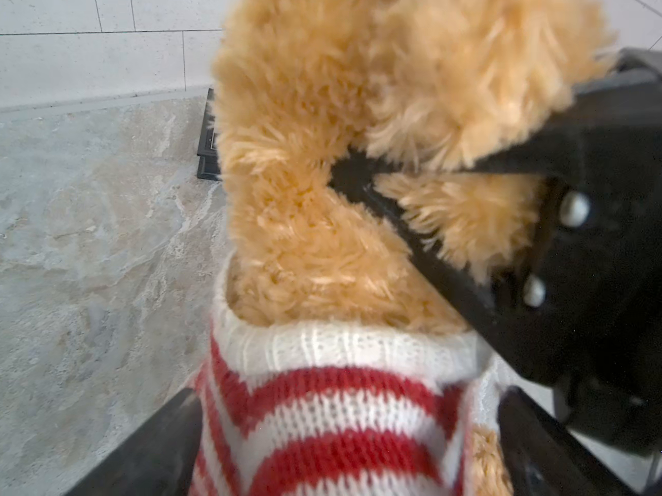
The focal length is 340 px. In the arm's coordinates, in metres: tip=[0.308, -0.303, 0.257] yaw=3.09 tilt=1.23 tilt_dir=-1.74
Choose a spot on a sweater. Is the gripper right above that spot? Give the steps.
Sweater: pixel (326, 413)
Where the gripper would land: (345, 407)
Gap right in the picture ≈ -0.011 m
Gap up in the picture ≈ -0.007 m
Picture right, in the arm's axes = (cos(yaw), sin(yaw)) = (cos(3.09), sin(3.09)) = (-0.999, 0.052)
Picture up, in the arm's axes = (-sin(yaw), cos(yaw)) = (-0.052, -0.999)
Move = gap right × picture right + gap up × picture up = -0.011 × (-0.999, 0.052) + (-0.007) × (-0.052, -0.999) = (0.011, 0.006) m
Goal = tip + move = (0.308, -0.303) + (0.011, 0.006) = (0.319, -0.297) m
Length of the move = √(0.011² + 0.006²) = 0.013 m
Lined up (within 0.02 m)? 0.013 < 0.02, so yes
